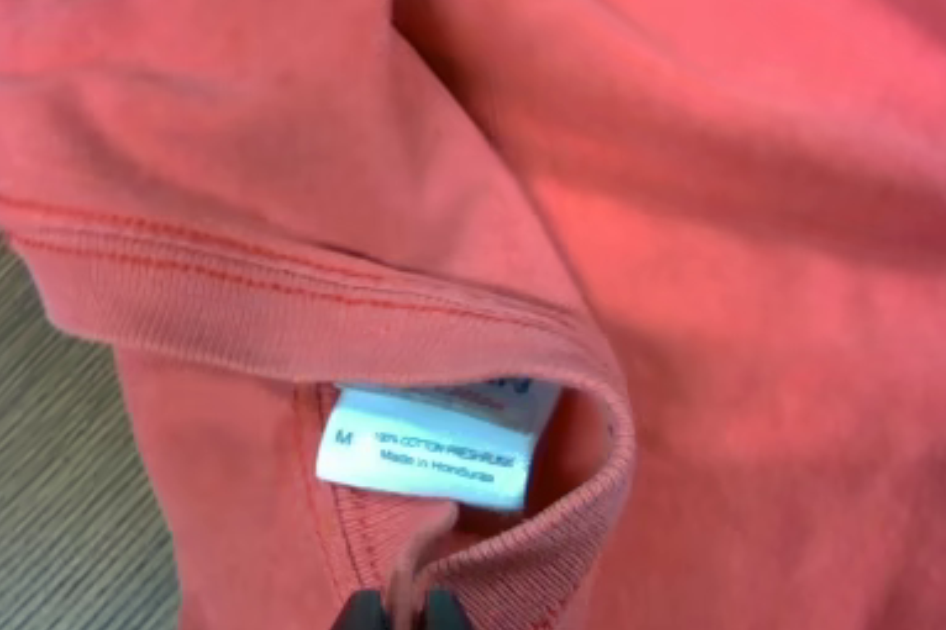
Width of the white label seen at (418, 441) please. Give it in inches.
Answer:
0.7
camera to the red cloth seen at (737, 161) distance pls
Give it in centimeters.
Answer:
13.7
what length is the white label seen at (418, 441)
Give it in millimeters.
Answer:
32
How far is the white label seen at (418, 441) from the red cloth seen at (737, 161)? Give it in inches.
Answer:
2.9
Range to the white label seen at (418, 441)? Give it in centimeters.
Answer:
12.5
